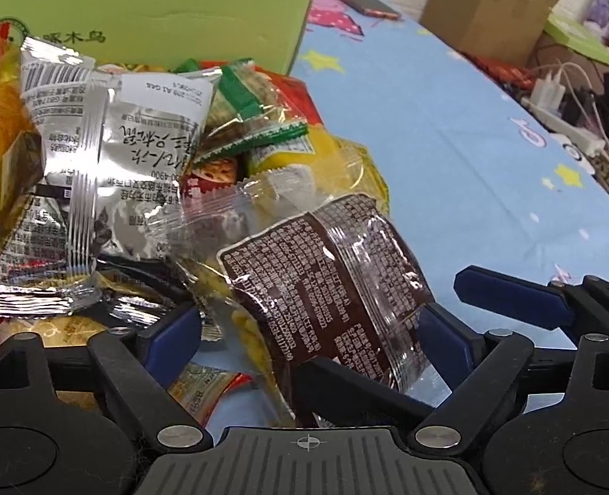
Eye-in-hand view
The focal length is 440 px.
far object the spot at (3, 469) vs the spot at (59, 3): The spot at (59, 3).
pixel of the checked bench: Not found.
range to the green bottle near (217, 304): Not in view.
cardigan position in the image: Can't see any cardigan.
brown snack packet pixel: (335, 279)
